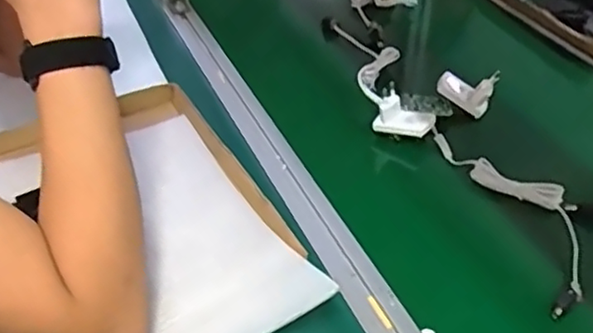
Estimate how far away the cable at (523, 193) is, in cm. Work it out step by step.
Edges: (436, 127), (563, 314)
Real size ≈ 21.2 cm
Size in pixels = √((563 − 436)² + (314 − 127)²) = 226 px
Focal length ≈ 640 px
Depth = focal length × real size / size in pixels = 640 × 21.2 / 226 = 60.0 cm
